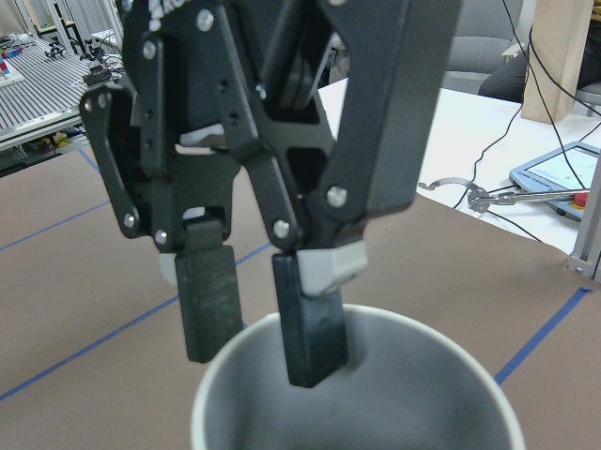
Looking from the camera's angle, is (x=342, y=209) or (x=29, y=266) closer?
(x=342, y=209)

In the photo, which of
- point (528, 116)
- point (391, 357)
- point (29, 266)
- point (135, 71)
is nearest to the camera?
point (391, 357)

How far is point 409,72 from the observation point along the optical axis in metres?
0.126

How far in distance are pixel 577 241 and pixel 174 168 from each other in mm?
540

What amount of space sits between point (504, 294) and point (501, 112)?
0.860 meters

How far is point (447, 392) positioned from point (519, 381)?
380mm

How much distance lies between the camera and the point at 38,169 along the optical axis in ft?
3.860

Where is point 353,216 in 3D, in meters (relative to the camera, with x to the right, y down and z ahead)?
(0.016, -0.002, 0.132)

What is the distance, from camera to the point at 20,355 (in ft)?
2.029

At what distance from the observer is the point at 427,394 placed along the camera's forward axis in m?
0.160

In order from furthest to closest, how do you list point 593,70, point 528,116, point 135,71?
point 593,70, point 528,116, point 135,71

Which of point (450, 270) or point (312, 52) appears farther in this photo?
point (450, 270)

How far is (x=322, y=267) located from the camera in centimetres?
14.9

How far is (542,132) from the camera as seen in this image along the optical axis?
111.4 centimetres

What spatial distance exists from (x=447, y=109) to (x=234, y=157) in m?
1.312

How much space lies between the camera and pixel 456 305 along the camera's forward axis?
56.4 centimetres

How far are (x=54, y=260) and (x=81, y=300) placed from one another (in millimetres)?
157

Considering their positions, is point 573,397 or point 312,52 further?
point 573,397

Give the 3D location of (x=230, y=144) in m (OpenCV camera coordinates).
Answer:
(-0.024, -0.027, 0.149)

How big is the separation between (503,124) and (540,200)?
427 millimetres

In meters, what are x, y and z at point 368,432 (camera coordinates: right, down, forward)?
(0.028, 0.086, 0.179)

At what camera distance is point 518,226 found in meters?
0.823

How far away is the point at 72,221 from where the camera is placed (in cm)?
90.8
